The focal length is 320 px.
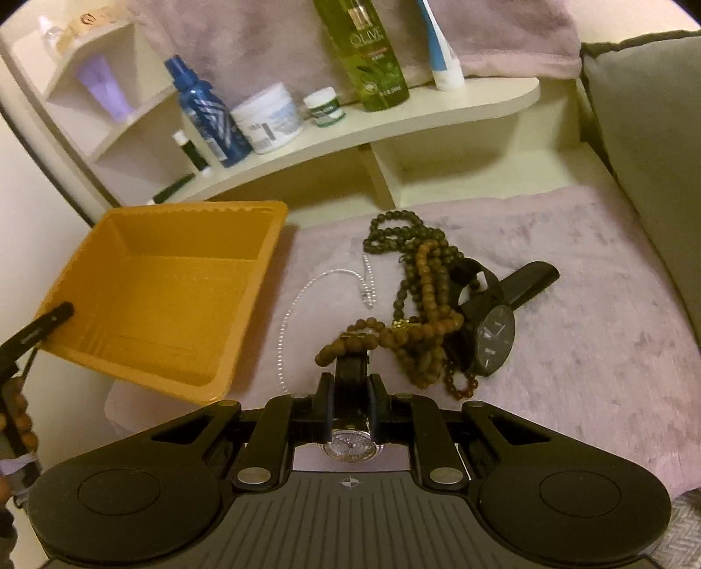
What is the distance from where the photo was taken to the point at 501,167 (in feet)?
1.013

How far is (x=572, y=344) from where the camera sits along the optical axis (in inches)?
6.74

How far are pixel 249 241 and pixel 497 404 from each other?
29.3 centimetres

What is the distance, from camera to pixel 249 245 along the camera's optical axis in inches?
13.93

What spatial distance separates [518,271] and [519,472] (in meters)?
0.177

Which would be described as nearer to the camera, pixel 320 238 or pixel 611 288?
pixel 611 288

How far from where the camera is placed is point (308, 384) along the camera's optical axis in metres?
0.233

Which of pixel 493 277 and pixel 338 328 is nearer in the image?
pixel 493 277

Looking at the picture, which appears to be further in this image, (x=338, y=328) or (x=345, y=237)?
(x=345, y=237)

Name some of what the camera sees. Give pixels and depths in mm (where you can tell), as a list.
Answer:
- silver watch [350, 444]
- white jar [270, 115]: 279 mm
- brown beads [421, 324]
- clear bead string [306, 289]
- purple tube [105, 88]: 258 mm
- pink blanket [569, 307]: 186 mm

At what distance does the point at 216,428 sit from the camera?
0.072 meters

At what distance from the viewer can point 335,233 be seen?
337 millimetres

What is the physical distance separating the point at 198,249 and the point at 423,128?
0.932 feet

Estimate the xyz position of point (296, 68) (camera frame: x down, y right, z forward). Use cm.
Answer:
(-24.2, -5.4, 27.8)

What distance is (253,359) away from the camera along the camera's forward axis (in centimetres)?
27.0

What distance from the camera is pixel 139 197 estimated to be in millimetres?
390

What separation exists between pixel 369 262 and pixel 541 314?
15.1 centimetres

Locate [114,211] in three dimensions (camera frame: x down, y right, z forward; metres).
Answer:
(-0.119, -0.306, 0.342)
